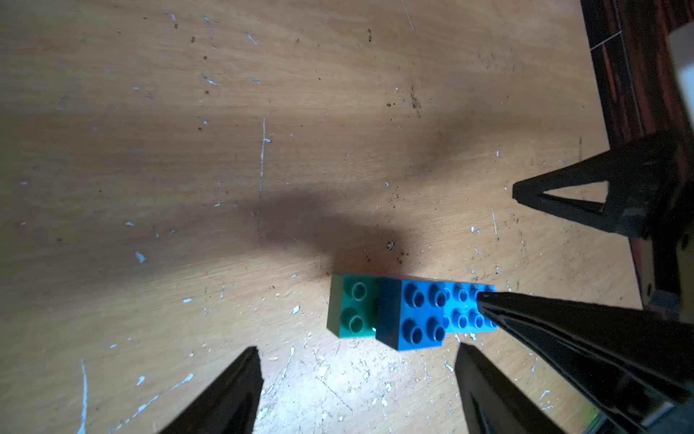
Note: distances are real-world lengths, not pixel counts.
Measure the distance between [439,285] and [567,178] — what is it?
0.389 ft

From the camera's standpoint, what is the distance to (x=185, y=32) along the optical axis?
179 millimetres

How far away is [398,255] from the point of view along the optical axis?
0.243 meters

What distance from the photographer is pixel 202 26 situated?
0.606 ft

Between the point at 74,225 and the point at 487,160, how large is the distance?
0.392 metres

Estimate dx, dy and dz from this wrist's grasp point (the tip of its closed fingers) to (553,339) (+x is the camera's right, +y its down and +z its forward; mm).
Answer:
(100, 6, 26)

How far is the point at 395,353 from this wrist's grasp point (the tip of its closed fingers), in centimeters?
15.8

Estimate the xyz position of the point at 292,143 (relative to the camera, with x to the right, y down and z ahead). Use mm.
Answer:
(-52, -61, 207)

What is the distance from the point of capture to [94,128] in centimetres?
15.2

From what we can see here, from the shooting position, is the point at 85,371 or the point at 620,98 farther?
the point at 620,98

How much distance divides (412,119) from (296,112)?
0.428 ft

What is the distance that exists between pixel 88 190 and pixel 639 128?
2.715ft

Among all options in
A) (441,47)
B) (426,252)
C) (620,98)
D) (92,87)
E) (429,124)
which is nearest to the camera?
(92,87)

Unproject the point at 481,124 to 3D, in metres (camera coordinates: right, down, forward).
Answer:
(0.169, -0.117, 0.322)

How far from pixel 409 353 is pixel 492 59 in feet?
1.251

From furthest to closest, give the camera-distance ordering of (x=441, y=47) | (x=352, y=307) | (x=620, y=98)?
(x=620, y=98), (x=441, y=47), (x=352, y=307)

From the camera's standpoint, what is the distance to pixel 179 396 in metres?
0.158

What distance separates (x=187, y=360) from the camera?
16.2cm

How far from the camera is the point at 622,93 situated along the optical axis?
0.499 meters

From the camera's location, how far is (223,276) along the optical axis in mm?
175

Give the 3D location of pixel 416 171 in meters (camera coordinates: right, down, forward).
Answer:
(0.068, -0.048, 0.264)

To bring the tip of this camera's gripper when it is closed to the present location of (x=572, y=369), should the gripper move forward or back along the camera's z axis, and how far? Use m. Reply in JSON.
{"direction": "forward", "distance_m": 0.019}

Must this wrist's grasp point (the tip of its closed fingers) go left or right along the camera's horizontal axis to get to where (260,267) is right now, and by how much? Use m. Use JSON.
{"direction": "left", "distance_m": 0.071}

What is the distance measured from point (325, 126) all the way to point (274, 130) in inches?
1.80

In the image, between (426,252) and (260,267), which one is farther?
(426,252)

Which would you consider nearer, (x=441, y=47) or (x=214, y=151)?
(x=214, y=151)

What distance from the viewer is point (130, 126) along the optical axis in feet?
0.524
